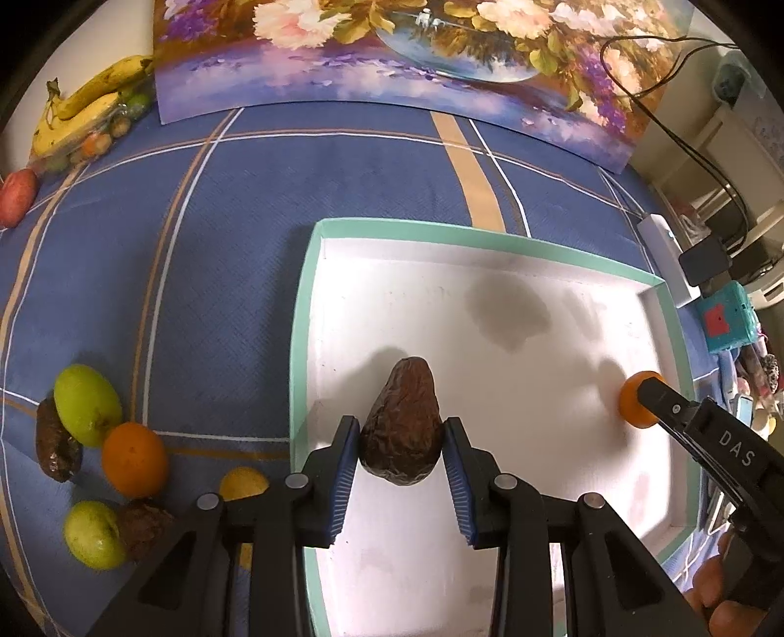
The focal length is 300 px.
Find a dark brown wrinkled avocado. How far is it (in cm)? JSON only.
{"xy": [400, 431], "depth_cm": 11.1}
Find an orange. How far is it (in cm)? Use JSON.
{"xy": [630, 400], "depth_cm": 15.2}
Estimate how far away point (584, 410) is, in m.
0.160
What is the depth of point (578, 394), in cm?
16.2
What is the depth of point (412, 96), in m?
0.222
